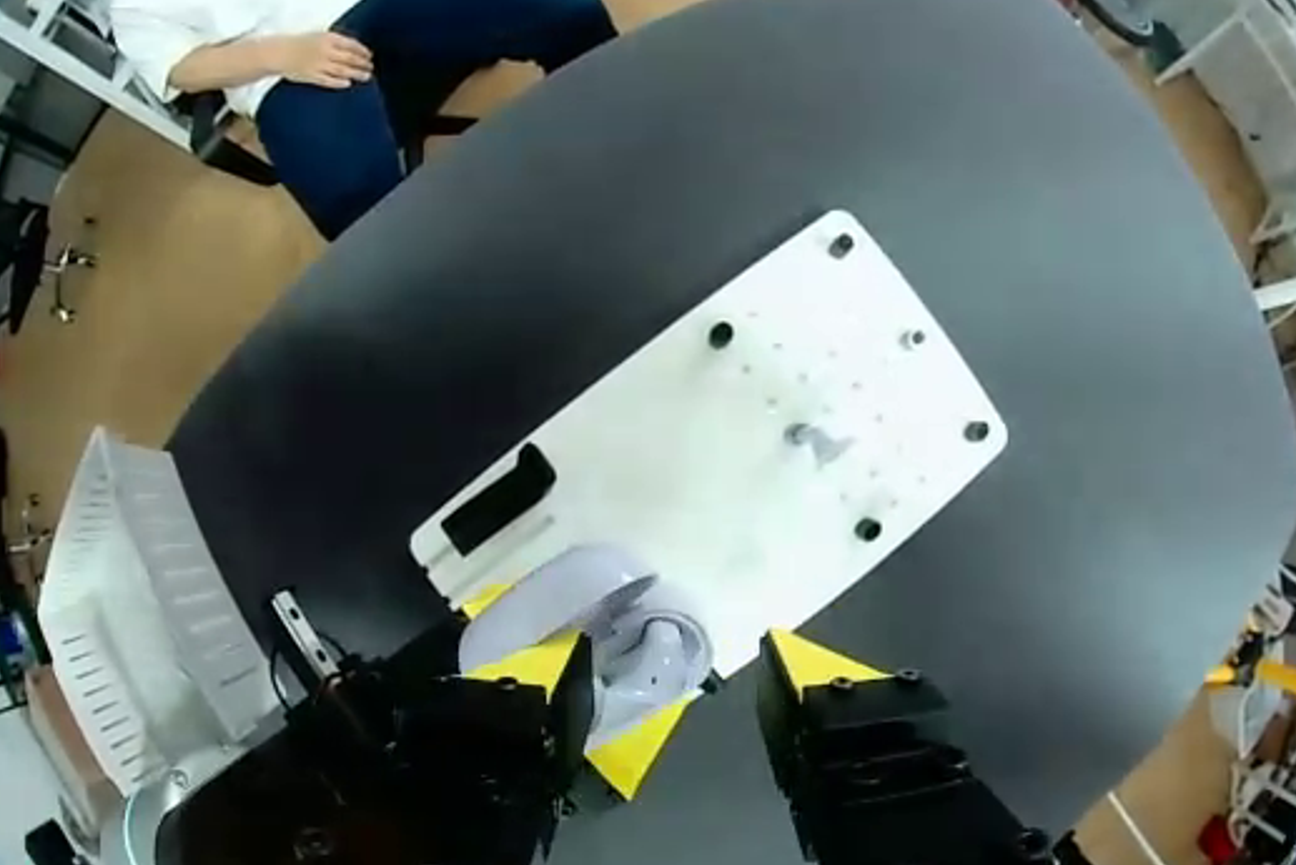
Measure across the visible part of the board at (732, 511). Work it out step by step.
Real size ≈ 15.8 cm
Opposite edges: (619, 366), (811, 614)
Size in pixels = √((811 - 619)² + (614 - 366)²) = 314 px
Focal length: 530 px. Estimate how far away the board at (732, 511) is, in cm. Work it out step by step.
Distance from the camera = focal length · real size / size in pixels = 530 · 15.8 / 314 = 26.7 cm
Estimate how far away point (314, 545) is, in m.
0.264
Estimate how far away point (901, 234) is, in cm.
26.5
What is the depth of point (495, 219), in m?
0.266
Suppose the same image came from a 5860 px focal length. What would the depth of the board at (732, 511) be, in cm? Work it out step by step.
Distance from the camera = focal length · real size / size in pixels = 5860 · 15.8 / 314 = 294.9 cm
